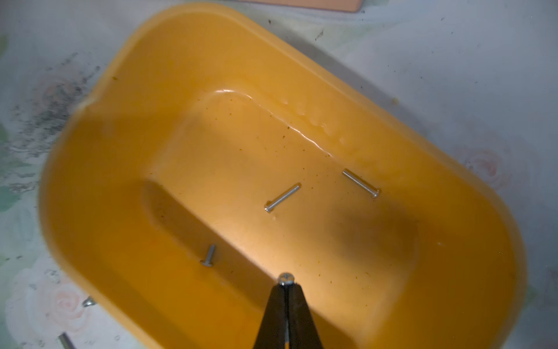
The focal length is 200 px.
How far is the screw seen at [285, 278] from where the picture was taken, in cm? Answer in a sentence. From where the picture was taken, the screw seen at [285, 278] is about 9.4 centimeters away.
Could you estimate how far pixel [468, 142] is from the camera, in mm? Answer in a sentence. Relative to the camera, pixel [468, 142] sits at a depth of 171 millimeters.
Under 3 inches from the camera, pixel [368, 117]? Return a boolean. False
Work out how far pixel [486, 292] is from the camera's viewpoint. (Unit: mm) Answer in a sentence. The depth of pixel [486, 292] is 114 millimeters.
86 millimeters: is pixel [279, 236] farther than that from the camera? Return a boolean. True
